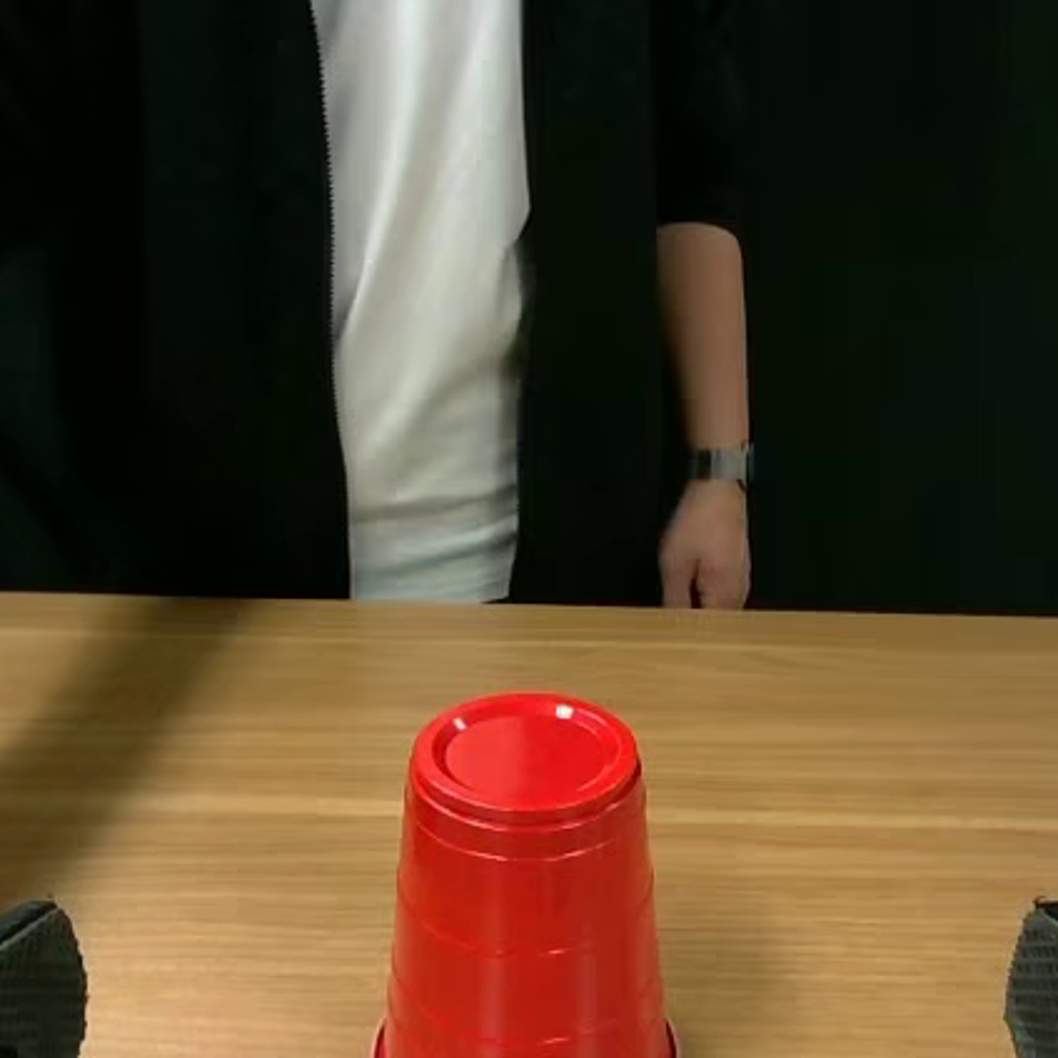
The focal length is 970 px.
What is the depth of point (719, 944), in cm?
35.4
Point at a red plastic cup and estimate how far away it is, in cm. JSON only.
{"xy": [525, 1054], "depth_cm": 25.8}
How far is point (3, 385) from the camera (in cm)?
67.8
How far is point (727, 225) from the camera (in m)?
0.683
